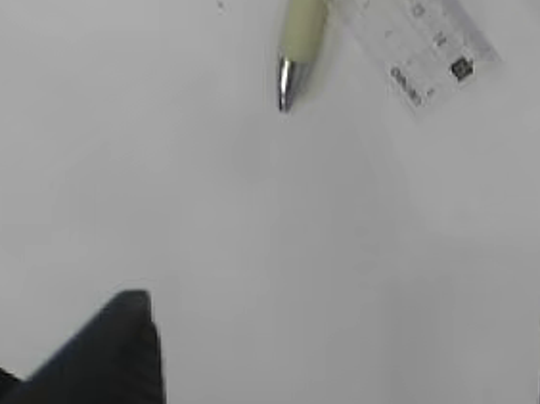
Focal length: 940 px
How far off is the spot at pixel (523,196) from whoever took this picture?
About 0.279 metres from the camera.

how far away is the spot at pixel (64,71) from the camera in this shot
The camera is 0.292 metres from the spot at pixel (64,71).

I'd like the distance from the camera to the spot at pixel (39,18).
About 0.288 metres from the camera.

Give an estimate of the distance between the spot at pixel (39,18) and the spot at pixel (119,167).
About 0.051 metres, straight-line.

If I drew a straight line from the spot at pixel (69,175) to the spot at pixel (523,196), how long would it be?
Around 0.141 metres.

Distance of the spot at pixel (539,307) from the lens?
Depth: 0.289 metres.

